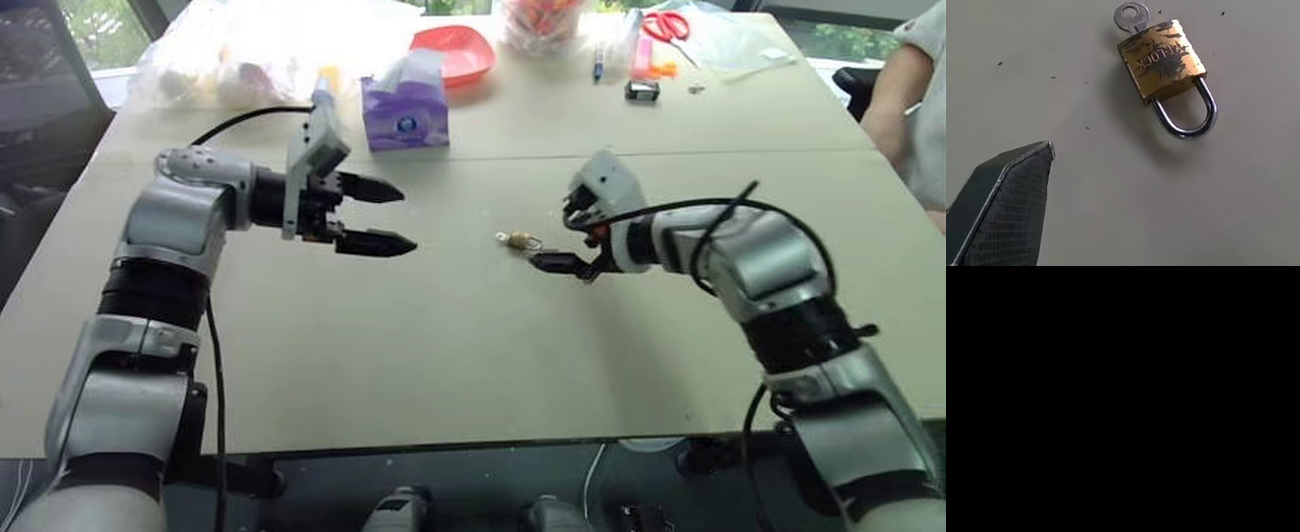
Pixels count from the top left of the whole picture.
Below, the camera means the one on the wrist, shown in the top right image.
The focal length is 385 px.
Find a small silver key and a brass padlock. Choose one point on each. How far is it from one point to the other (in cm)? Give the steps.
Small silver key: pixel (1132, 16), depth ~ 15.2 cm
Brass padlock: pixel (1164, 67), depth ~ 13.3 cm
Offset across the image ~ 2.7 cm
Depth offset = 15.2 - 13.3 = 1.9 cm
Straight-line distance = sqrt(offset across the image**2 + depth offset**2) = sqrt(2.7**2 + 1.9**2) = 3.3 cm
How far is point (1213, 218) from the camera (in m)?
0.115
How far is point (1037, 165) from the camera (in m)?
0.091
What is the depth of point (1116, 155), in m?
0.133
